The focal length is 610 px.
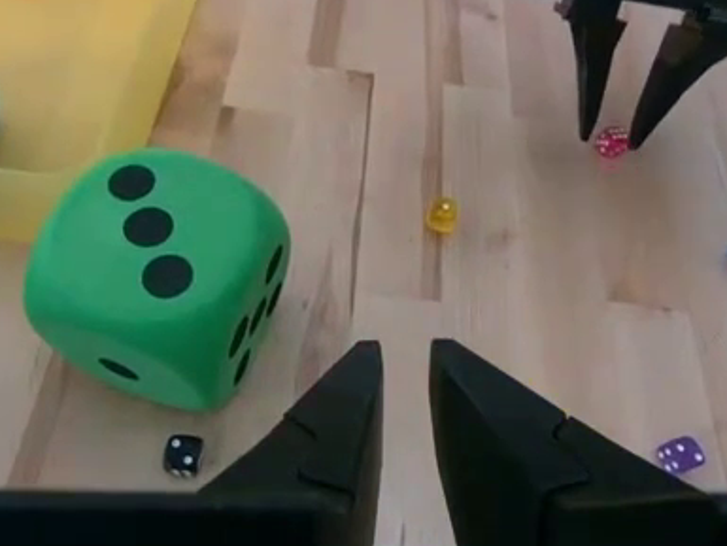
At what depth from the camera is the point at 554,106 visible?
37.9cm

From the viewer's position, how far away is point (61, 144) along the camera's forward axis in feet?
1.04

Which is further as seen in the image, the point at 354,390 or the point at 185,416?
the point at 185,416

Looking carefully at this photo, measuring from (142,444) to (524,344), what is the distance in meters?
0.18

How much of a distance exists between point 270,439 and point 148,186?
17.1cm

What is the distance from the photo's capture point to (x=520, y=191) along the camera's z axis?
0.34 meters

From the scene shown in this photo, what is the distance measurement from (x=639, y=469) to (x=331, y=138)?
0.30m

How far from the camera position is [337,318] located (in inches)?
11.36

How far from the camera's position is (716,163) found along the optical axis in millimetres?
373

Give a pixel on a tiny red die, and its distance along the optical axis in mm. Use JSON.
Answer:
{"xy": [612, 142], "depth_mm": 365}

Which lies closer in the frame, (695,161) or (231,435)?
(231,435)

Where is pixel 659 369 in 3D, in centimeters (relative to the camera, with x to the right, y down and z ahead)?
(14.2, 4.6, 29.7)

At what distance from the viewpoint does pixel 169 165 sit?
0.734 ft

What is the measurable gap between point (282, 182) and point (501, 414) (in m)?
0.26

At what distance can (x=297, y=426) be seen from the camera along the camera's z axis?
0.07 metres

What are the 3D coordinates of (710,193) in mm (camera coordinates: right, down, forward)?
(204, -47, 359)

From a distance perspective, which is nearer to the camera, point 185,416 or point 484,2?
point 185,416

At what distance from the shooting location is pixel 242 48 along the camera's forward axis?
0.37m
